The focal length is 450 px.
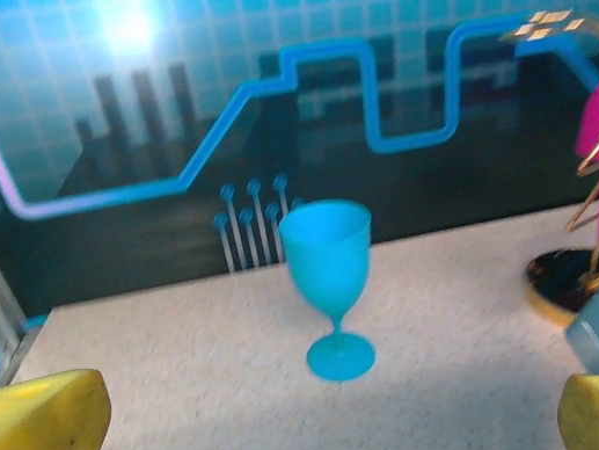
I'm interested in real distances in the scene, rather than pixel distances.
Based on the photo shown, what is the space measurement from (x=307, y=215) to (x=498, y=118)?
0.368 m

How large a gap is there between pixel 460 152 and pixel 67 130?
0.526 meters

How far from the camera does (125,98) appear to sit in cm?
56.0

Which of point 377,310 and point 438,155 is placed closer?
point 377,310

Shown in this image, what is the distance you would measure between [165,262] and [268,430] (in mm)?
321

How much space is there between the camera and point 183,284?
2.197ft

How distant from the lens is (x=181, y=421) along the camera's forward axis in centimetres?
44.5

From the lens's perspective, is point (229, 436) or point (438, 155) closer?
point (229, 436)

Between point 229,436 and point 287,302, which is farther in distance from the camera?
point 287,302

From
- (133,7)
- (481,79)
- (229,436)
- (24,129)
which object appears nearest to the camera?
(229,436)

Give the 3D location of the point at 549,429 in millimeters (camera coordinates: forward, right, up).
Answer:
(371, 216, -176)

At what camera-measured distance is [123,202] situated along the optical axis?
615mm

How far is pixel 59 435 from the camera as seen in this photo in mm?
82

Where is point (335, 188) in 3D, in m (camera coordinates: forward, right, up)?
(0.646, 0.052, 0.052)

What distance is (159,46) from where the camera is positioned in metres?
0.540

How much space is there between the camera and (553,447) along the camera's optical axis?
0.357 m

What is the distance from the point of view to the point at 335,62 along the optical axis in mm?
573

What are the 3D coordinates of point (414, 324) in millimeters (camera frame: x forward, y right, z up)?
(515, 133, -115)

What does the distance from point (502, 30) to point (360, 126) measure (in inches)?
8.83

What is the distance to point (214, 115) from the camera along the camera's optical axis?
0.583 m

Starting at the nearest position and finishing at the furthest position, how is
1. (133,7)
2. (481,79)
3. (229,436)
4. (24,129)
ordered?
(229,436), (133,7), (24,129), (481,79)

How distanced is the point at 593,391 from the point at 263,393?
417mm

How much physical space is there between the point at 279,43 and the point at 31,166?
1.133 feet
